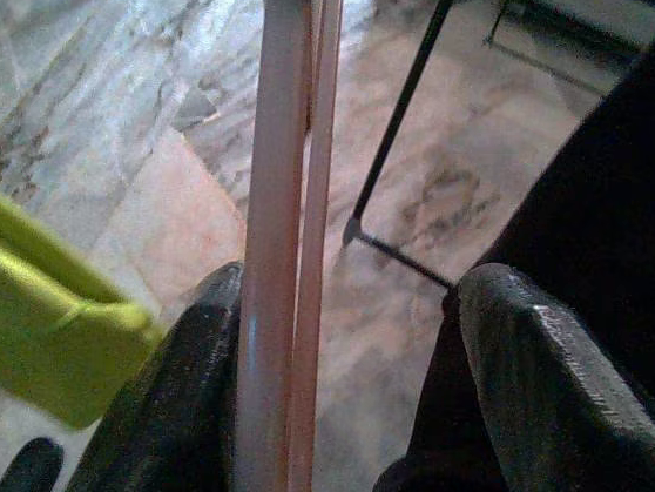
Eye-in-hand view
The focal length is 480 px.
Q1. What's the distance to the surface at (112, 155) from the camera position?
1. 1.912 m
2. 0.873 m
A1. 2.

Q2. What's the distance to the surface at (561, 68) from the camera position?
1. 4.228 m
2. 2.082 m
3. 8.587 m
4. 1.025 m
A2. 4.

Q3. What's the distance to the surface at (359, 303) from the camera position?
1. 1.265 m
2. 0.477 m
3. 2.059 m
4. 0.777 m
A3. 4.

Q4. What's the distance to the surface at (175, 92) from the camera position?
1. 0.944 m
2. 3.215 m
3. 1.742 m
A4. 1.

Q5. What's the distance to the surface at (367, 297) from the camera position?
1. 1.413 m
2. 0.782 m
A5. 2.

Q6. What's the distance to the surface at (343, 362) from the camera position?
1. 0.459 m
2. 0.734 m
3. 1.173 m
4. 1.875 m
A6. 2.

